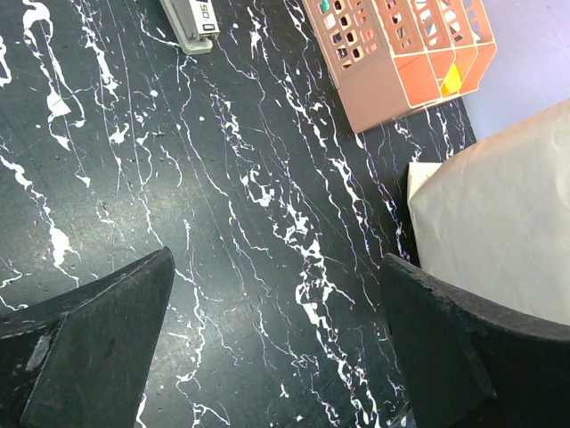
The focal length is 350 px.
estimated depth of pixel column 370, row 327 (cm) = 43.0
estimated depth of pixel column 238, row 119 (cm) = 36.5
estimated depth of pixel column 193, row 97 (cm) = 34.0
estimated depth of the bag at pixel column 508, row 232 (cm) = 37.2
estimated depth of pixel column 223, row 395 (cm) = 30.9
